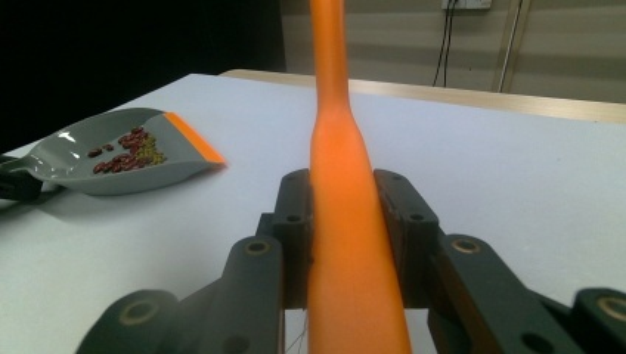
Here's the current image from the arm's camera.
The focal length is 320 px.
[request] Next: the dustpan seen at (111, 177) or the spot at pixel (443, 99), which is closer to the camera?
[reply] The dustpan seen at (111, 177) is nearer.
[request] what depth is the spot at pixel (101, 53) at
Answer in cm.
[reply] 81.9 cm or so.
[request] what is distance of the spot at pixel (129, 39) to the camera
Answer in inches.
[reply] Approximately 34.3 in.
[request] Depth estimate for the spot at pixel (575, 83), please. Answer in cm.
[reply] The depth is 116.7 cm.
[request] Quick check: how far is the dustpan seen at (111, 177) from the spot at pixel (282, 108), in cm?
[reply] approx 21.5 cm
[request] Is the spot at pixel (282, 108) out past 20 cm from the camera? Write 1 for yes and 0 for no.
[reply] 1
